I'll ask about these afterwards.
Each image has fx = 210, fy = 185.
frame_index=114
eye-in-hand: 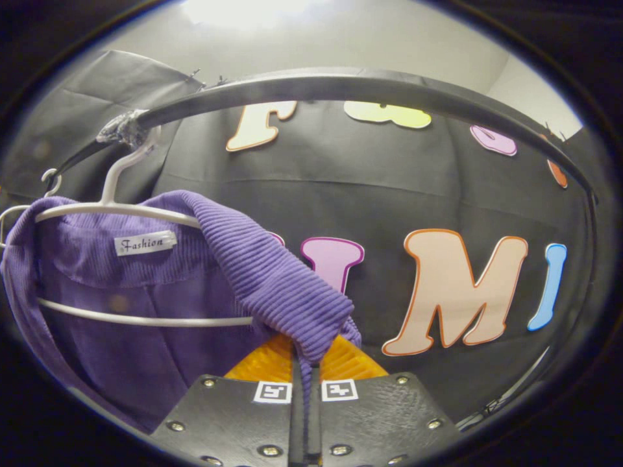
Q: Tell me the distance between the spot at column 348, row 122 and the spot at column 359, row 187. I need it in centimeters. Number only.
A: 22.3
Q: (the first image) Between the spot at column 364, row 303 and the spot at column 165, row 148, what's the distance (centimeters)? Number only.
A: 79.3
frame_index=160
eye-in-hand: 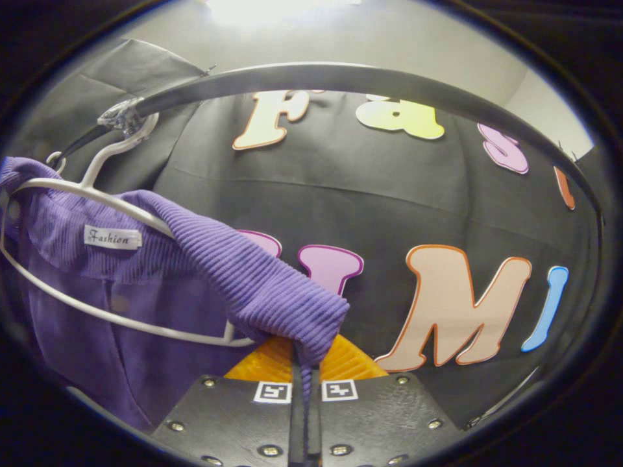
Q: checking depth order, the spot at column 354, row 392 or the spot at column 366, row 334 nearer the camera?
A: spot at column 354, row 392
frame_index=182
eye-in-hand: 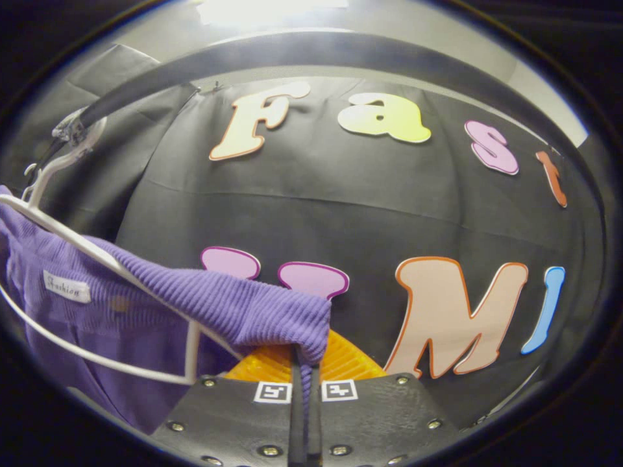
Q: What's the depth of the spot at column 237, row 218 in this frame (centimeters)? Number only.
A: 41.5
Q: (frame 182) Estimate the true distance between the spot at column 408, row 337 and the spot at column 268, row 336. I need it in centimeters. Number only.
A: 30.1
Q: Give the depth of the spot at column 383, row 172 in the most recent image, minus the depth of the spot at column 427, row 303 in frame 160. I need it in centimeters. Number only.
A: 8.5
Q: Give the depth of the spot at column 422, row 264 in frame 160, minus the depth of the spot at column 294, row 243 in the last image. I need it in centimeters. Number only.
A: -6.7
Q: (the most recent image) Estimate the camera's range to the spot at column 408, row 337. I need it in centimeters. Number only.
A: 28.4
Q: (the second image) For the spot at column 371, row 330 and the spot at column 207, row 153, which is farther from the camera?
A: spot at column 207, row 153
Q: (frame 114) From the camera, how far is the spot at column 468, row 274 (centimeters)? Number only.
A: 31.5
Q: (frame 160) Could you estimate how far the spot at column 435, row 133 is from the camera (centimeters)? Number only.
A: 40.8
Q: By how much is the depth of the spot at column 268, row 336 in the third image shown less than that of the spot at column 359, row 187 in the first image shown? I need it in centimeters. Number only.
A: 32.3
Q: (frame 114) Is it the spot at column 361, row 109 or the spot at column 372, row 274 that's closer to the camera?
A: spot at column 372, row 274
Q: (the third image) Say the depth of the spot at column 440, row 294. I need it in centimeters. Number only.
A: 28.1
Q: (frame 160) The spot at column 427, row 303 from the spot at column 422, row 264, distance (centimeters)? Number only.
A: 8.2
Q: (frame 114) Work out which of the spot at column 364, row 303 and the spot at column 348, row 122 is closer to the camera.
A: spot at column 364, row 303
